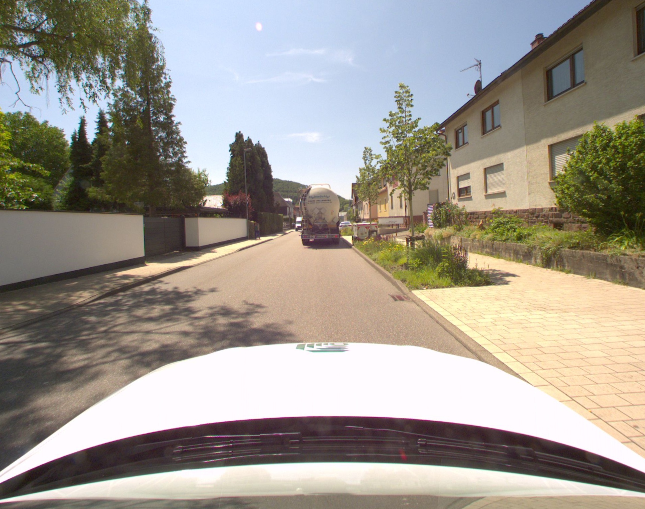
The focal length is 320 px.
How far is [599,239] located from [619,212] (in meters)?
0.73

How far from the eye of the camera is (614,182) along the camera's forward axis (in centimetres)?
694

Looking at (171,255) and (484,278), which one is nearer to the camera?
(484,278)

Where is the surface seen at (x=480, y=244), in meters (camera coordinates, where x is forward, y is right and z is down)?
(11.70, 5.65, -0.39)

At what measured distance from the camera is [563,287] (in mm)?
6340

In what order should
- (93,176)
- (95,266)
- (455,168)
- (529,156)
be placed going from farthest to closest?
(93,176)
(455,168)
(529,156)
(95,266)

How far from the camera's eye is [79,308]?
6.28m

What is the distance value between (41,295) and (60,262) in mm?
1835

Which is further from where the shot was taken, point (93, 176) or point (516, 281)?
point (93, 176)

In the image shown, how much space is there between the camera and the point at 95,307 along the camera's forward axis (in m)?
6.33

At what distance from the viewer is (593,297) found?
18.1 ft

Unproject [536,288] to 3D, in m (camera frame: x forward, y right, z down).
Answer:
(6.39, 4.10, 0.61)

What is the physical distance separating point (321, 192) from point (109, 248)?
11.6 meters

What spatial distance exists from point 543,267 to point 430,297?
13.3 ft

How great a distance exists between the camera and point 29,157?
36970 mm

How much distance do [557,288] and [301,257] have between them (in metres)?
9.57

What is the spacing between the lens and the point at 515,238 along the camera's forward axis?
9829mm

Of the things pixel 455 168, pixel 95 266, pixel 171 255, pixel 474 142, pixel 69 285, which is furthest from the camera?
pixel 455 168

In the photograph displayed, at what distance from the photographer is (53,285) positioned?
25.6 feet

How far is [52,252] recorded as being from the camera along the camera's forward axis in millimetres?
8143

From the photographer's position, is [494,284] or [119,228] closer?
[494,284]

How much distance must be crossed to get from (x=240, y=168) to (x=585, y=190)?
118ft

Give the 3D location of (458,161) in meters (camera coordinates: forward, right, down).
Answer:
(19.22, 8.19, -5.60)
